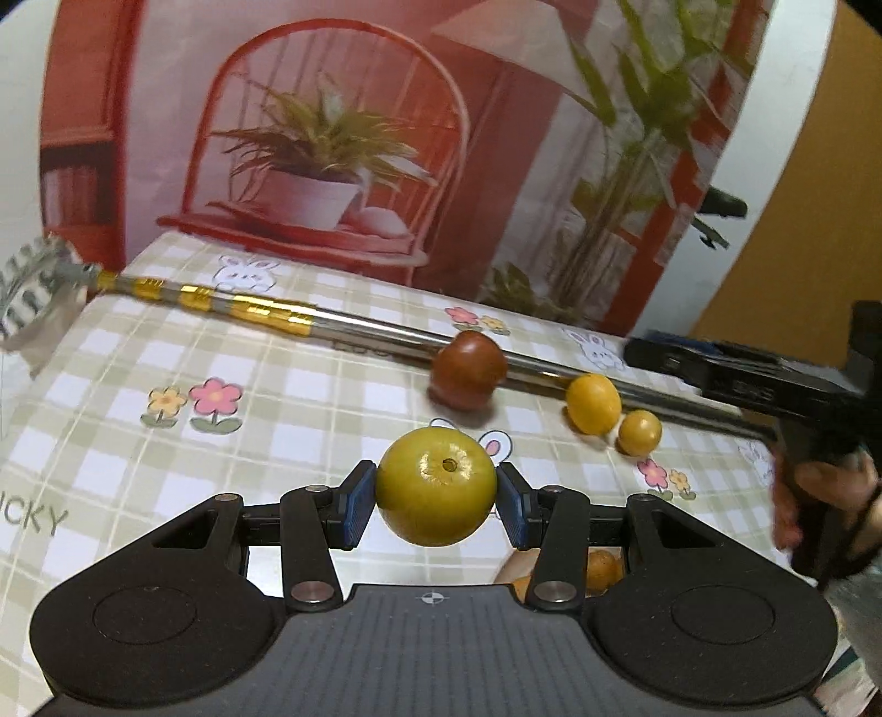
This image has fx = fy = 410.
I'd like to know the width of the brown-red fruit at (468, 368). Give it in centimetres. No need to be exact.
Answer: Maybe 5 cm.
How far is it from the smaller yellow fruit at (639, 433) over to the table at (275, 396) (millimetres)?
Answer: About 322 mm apart.
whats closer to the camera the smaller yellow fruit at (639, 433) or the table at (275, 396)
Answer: The table is closest.
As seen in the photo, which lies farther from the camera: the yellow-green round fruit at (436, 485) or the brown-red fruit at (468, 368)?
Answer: The brown-red fruit is deeper.
